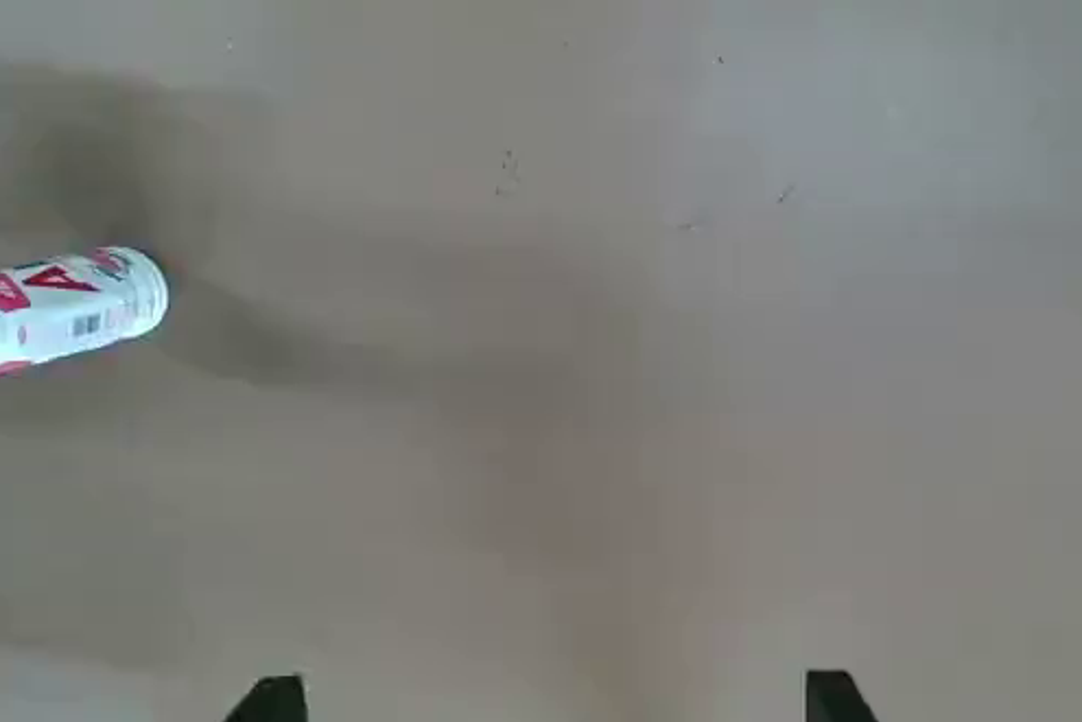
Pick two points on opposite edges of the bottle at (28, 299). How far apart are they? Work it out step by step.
Real size: about 6.1 cm
Edges: (20, 265), (45, 362)
Size in the image = sqrt((45 - 20)^2 + (362 - 265)^2) = 100 px
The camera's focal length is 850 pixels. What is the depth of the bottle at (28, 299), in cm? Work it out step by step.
Depth = focal length * real size / size in the image = 850 * 6.1 / 100 = 51.9 cm
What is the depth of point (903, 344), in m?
0.606
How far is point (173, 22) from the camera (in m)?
0.575
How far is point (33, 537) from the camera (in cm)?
68.1
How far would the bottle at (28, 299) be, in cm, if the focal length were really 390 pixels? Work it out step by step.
Depth = focal length * real size / size in the image = 390 * 6.1 / 100 = 23.8 cm
